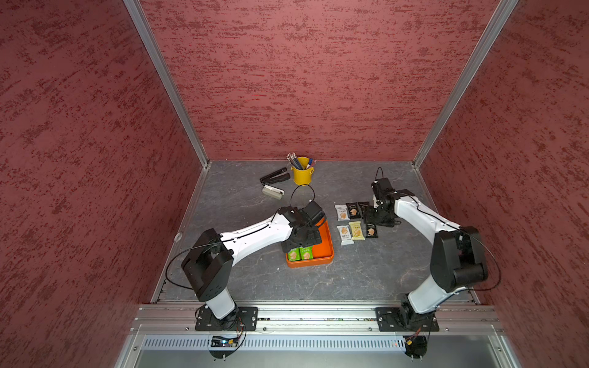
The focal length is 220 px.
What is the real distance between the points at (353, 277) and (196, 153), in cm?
98.1
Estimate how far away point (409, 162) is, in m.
1.253
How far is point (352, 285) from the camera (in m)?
0.833
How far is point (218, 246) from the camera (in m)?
0.481
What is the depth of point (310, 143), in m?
1.175
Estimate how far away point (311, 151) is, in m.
1.225
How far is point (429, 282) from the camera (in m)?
0.567
